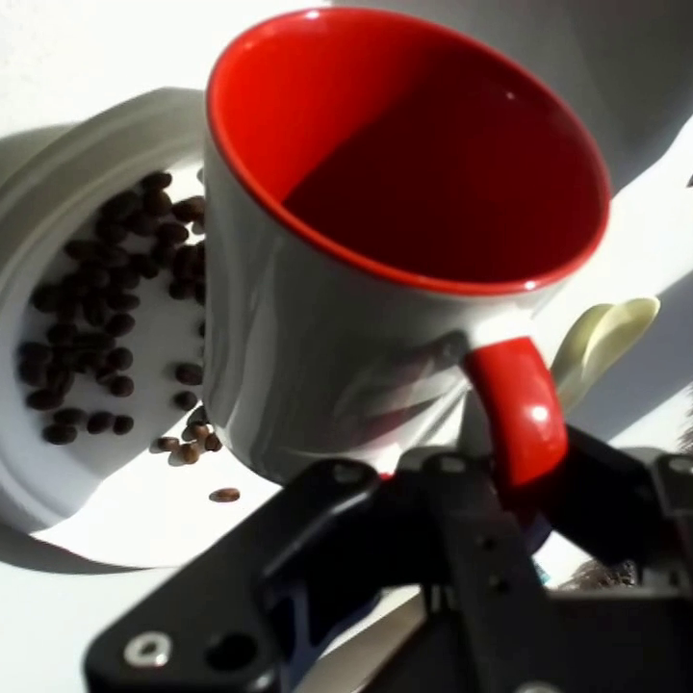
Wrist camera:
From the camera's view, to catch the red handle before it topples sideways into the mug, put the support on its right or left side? left
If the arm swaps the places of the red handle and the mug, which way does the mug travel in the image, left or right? right
